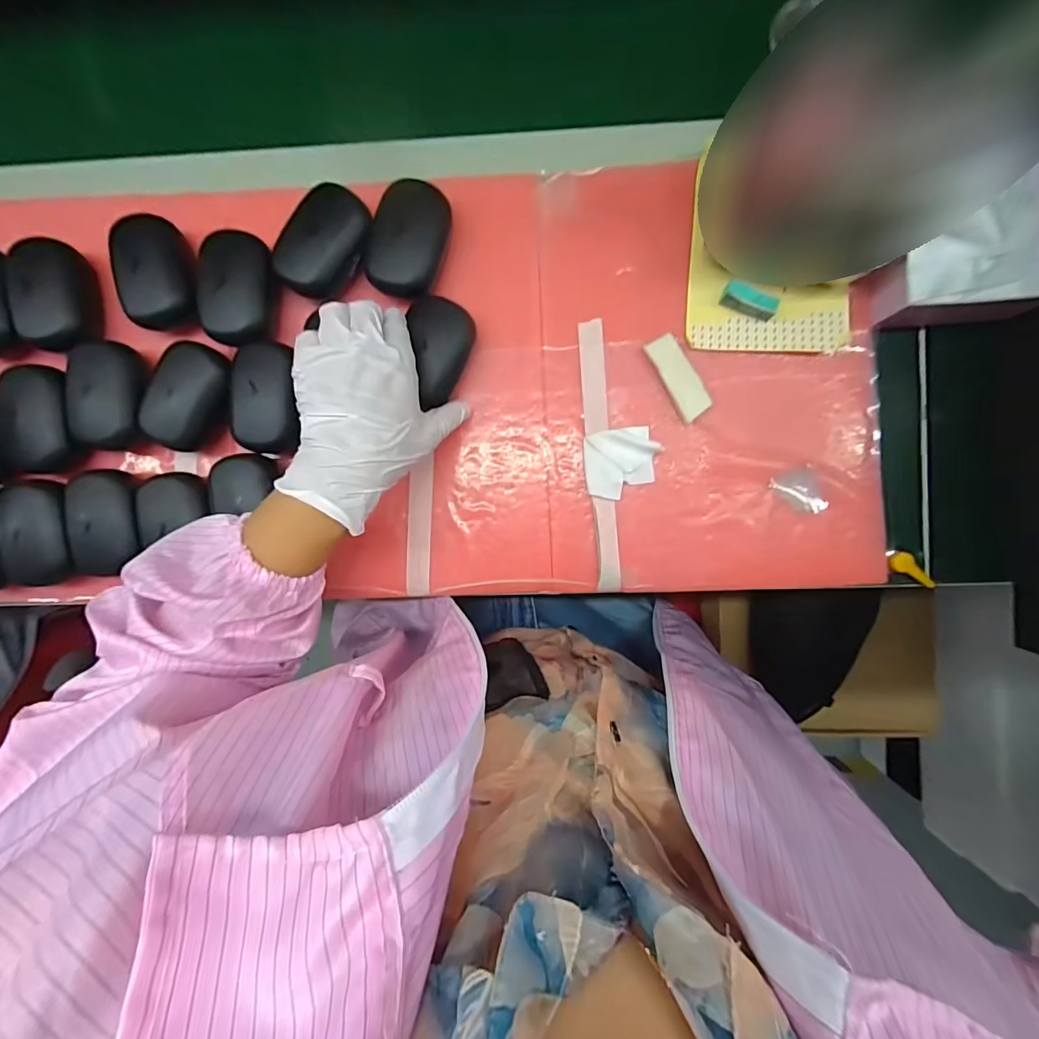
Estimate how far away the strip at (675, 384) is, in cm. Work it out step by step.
Edge pixels: (657, 338), (700, 416)
Actual span ≈ 7.1 cm
Apparent span = sqrt((700 - 657)^2 + (416 - 338)^2) = 89 px
Focal length ≈ 440 px
Distance = focal length * actual span / apparent span = 440 * 7.1 / 89 = 35.1 cm
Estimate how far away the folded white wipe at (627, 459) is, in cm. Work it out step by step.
Edge pixels: (582, 448), (662, 448)
Actual span ≈ 6.3 cm
Apparent span = 662 - 582 = 80 px
Distance = focal length * actual span / apparent span = 440 * 6.3 / 80 = 34.6 cm
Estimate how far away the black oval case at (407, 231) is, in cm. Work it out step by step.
Edge pixels: (425, 181), (392, 296)
Actual span ≈ 9.2 cm
Apparent span = sqrt((425 - 392)^2 + (296 - 181)^2) = 120 px
Distance = focal length * actual span / apparent span = 440 * 9.2 / 120 = 33.7 cm
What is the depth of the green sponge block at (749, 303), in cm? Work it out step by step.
Edge pixels: (723, 290), (777, 311)
Actual span ≈ 4.5 cm
Apparent span = sqrt((777 - 723)^2 + (311 - 290)^2) = 58 px
Distance = focal length * actual span / apparent span = 440 * 4.5 / 58 = 34.1 cm
